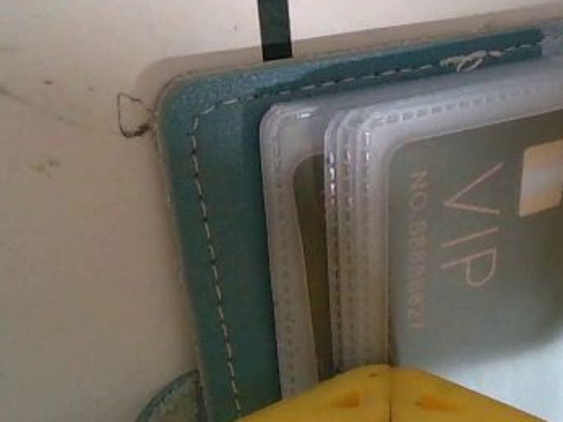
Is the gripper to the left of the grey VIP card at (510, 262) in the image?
Yes.
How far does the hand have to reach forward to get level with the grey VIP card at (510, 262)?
Estimated 1.0 cm.
